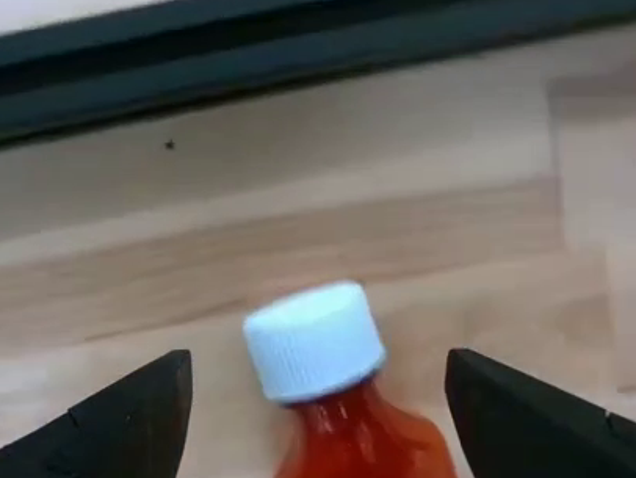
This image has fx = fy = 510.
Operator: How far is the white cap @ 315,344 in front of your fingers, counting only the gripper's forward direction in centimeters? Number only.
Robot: 0.8
